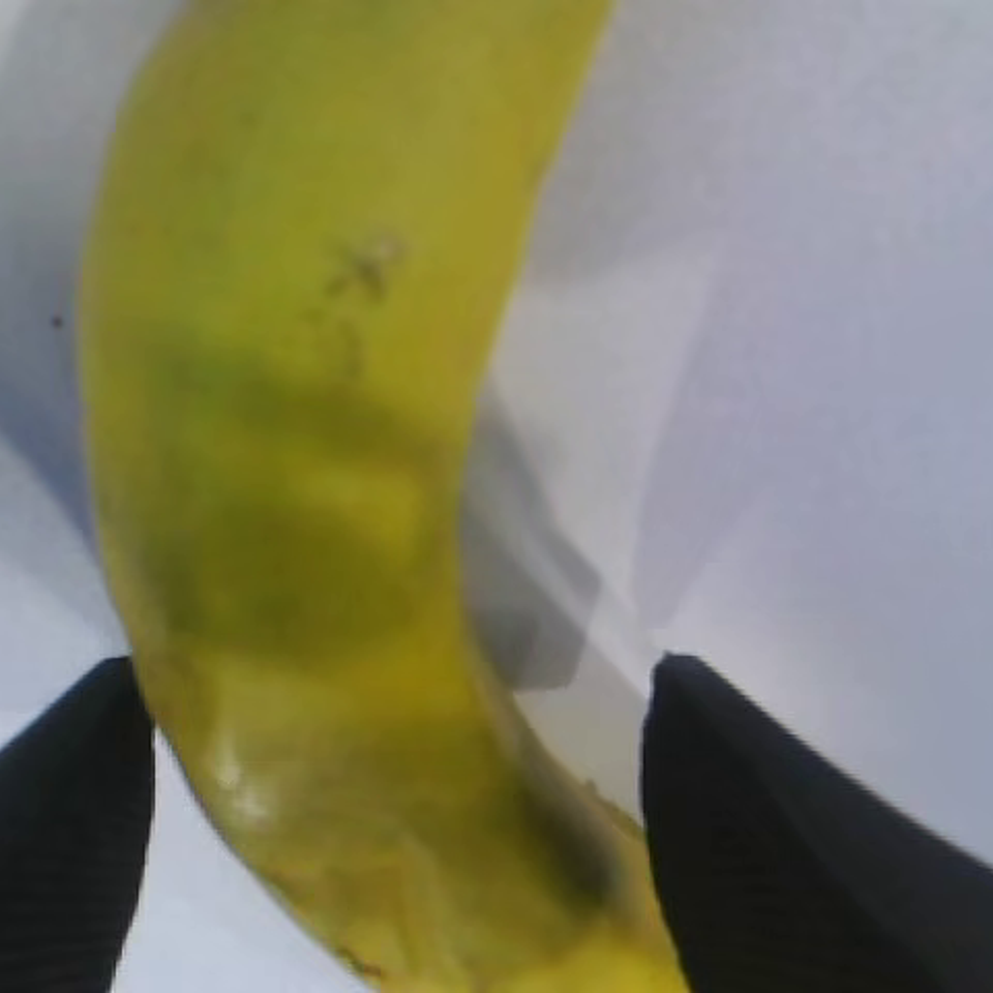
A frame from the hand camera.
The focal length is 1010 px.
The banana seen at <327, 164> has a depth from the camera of 7 centimeters.
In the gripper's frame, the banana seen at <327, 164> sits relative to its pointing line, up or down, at 7 centimeters up.
